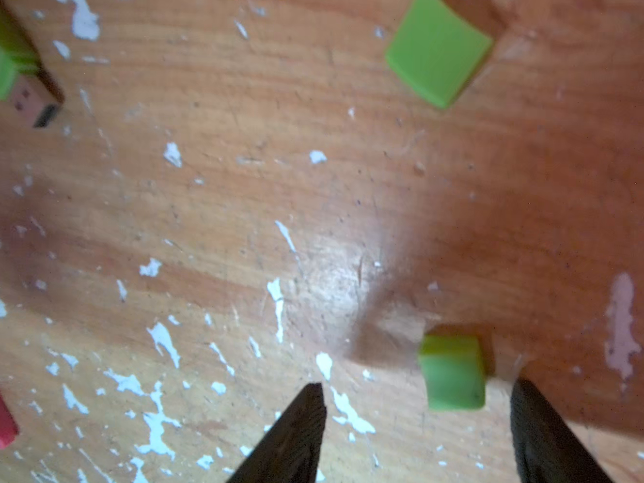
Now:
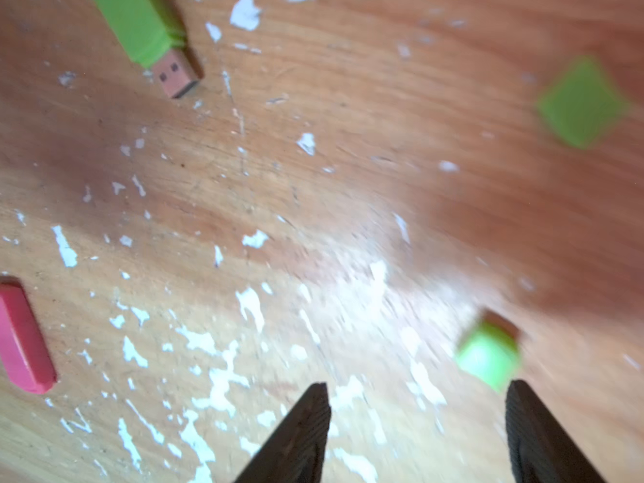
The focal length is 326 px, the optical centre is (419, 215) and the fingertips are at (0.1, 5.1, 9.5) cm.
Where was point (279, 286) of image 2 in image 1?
[184, 316]
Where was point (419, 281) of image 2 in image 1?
[317, 295]
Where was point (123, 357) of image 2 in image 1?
[67, 405]
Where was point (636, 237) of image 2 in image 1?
[552, 210]
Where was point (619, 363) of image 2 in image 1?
[563, 373]
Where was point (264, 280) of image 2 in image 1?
[169, 311]
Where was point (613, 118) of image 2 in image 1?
[477, 60]
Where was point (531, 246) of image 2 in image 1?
[428, 238]
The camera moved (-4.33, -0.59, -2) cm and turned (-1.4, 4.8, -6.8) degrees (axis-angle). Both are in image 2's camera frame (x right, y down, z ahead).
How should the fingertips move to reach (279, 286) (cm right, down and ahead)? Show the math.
Match in image 1: (184, 316)
Lens distortion: small
Corrected for the turn = (184, 316) rotated by (1.4, -4.8, 6.8) degrees = (131, 282)
Parallax in x = 131 - 279 = -148 px
Pixels from centre = 131 - 419 = -288 px
Depth = (focal length · move right - pixels from centre · move ahead) / parallax = (326 · (-4.33) - (-288) · (-2)) / (-148) = (-1411.58 - 576) / (-148) = -1987.58 / (-148) = 13.4 cm
Right of the camera ≈ -5.8 cm
Down from the camera ≈ 2.7 cm
Offset = (right, down, depth) - fingertips = (-5.8, 2.7, 13.4) - (0.1, 5.1, 9.5) = (-5.9, -2.4, 3.9) cm
If I closed now, would that point be between the fingertips? no
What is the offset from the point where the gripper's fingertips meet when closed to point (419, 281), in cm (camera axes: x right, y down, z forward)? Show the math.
Match in image 1: (317, 295)
Lens distortion: small
Corrected for the turn = (317, 295) rotated by (1.4, -4.8, 6.8) degrees = (278, 274)
Parallax in x = 278 - 419 = -141 px
Pixels from centre = 278 - 419 = -141 px
Depth = (focal length · move right - pixels from centre · move ahead) / parallax = (326 · (-4.33) - (-141) · (-2)) / (-141) = (-1411.58 - 282) / (-141) = -1693.58 / (-141) = 12.0 cm
Right of the camera = (x - centre x) · depth / focal length = (419 - 419) · 12.0 / 326 = 0.0 cm
Down from the camera = (y - centre y) · depth / focal length = (281 - 215) · 12.0 / 326 = 2.4 cm
Offset = (right, down, depth) - fingertips = (0.0, 2.4, 12.0) - (0.1, 5.1, 9.5) = (-0.1, -2.7, 2.5) cm
If I closed now, would that point be between the fingertips? no
